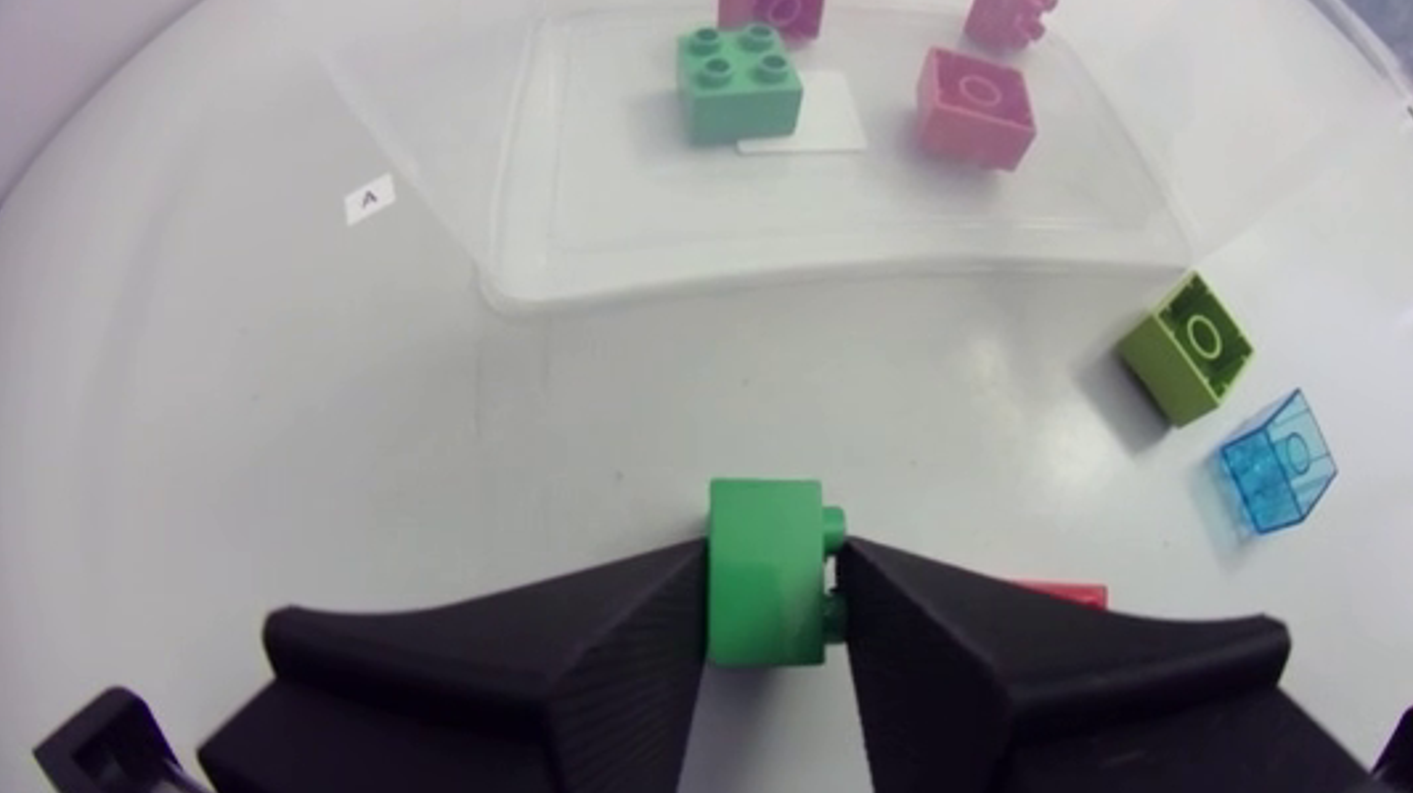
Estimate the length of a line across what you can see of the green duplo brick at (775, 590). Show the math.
Physical size ≈ 3.3 cm
Opposite edges: (775, 481), (775, 667)
Size in pixels = 667 - 481 = 186 px
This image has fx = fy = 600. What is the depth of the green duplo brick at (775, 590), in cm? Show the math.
Depth = focal length · physical size / size in pixels = 600 · 3.3 / 186 = 10.6 cm
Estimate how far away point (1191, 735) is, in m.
0.033
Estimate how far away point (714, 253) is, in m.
0.154
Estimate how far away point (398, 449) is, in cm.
12.6
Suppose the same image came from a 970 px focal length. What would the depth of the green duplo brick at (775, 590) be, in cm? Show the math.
Depth = focal length · physical size / size in pixels = 970 · 3.3 / 186 = 17.2 cm
